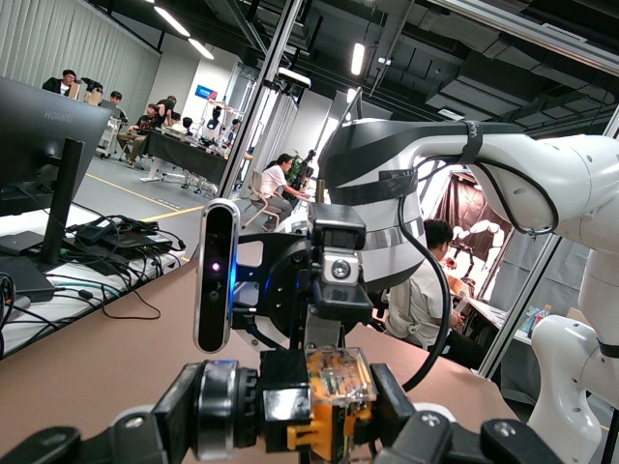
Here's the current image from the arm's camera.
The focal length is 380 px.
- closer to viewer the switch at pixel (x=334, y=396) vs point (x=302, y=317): the switch at pixel (x=334, y=396)
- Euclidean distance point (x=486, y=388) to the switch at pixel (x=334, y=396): 1413 mm
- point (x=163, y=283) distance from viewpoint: 1121 mm
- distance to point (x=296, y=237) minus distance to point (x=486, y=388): -1043 mm
